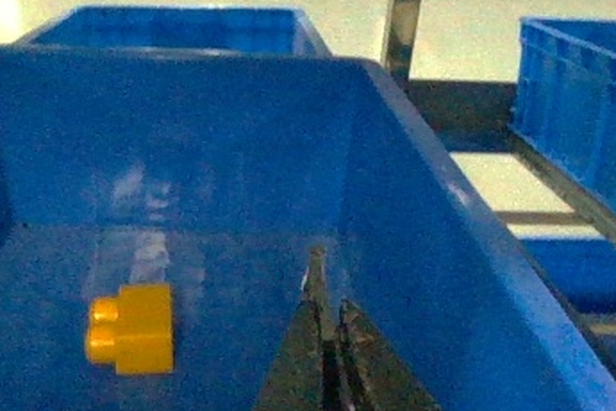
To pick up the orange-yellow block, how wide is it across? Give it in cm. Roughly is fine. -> 6 centimetres
